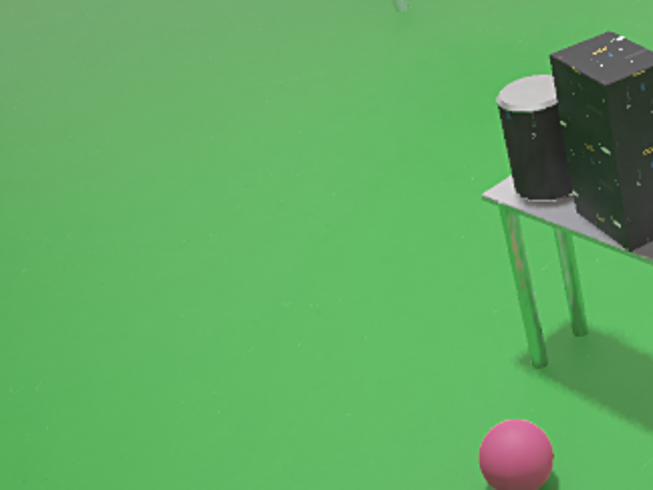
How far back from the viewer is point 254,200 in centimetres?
179.5

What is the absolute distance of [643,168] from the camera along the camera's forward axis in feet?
3.292

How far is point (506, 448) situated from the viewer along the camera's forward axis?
1088 millimetres

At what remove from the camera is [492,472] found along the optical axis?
109.5 cm

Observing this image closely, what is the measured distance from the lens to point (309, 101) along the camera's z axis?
2061mm
